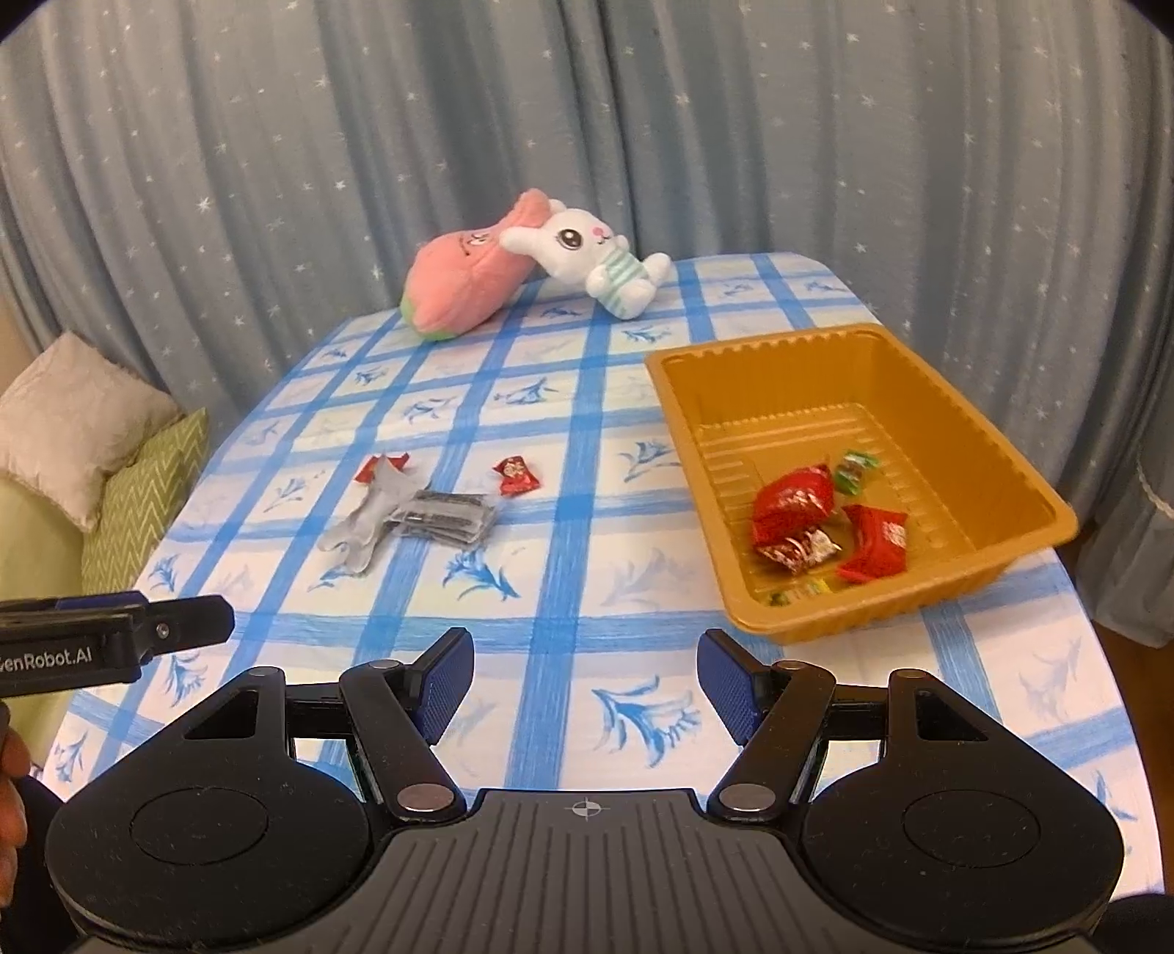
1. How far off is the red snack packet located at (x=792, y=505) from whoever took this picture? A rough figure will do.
31 cm
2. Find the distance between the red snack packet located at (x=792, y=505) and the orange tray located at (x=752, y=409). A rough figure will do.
15 cm
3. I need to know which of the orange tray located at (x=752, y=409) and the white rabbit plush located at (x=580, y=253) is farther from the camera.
The white rabbit plush
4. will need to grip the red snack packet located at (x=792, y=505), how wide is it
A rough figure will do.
4 cm
